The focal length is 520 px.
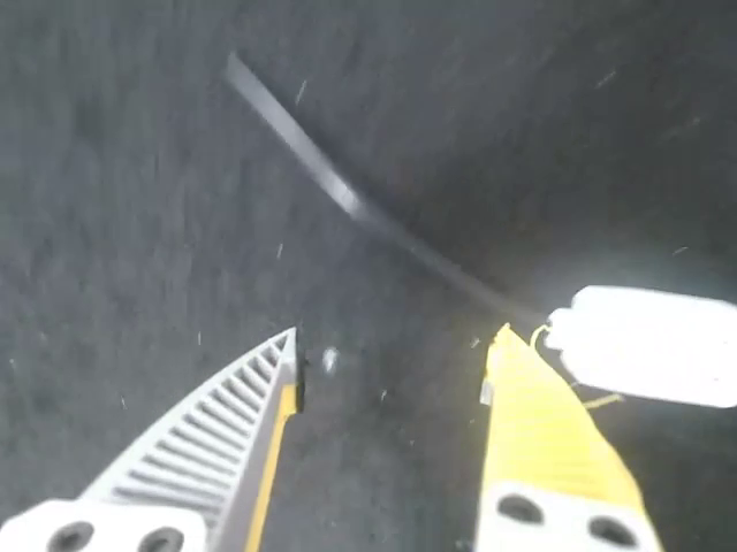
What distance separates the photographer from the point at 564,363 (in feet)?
0.549

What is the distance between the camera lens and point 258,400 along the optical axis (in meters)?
0.096

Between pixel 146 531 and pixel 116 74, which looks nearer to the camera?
pixel 146 531

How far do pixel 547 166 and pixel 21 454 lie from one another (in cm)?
20.2

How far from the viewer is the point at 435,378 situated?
0.175m

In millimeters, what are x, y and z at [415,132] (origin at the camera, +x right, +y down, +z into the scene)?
(18, -41, 158)

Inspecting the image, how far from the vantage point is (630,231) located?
0.163 meters

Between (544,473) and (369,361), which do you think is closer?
(544,473)

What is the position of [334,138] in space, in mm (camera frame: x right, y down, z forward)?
(-6, -39, 159)

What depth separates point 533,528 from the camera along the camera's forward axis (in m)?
0.070

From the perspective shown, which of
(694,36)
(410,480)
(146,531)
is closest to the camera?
(146,531)

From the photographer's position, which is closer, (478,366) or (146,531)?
(146,531)

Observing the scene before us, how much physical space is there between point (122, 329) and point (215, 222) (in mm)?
48

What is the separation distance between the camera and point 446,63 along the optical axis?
0.154 m

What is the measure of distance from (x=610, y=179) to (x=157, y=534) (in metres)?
0.152

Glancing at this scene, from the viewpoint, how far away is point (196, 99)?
157 millimetres

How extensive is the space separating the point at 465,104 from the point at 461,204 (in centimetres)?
3.0

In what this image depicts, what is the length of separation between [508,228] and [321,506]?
0.383 feet

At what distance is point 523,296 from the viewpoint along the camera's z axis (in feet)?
0.552

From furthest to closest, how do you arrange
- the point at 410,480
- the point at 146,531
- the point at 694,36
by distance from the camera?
the point at 410,480
the point at 694,36
the point at 146,531

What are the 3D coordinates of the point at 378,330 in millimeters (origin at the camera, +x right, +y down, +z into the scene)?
(8, 20, 172)

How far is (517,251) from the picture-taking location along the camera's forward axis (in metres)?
0.165

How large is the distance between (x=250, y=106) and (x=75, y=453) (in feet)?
0.439
